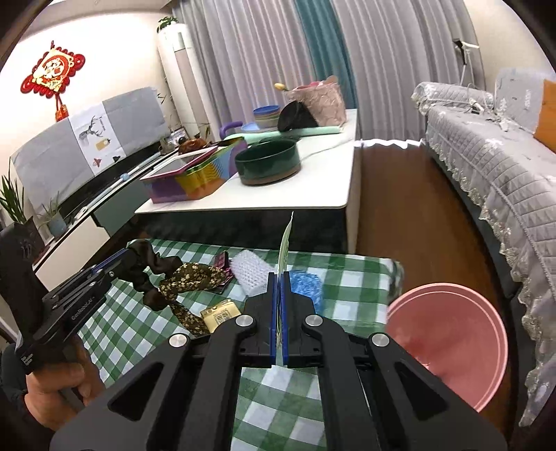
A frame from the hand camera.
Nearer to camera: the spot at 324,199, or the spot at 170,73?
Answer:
the spot at 324,199
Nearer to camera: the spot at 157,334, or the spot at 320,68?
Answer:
the spot at 157,334
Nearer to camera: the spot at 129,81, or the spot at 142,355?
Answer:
the spot at 142,355
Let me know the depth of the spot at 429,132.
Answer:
around 1086 millimeters
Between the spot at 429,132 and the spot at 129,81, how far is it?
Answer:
around 2454 millimeters
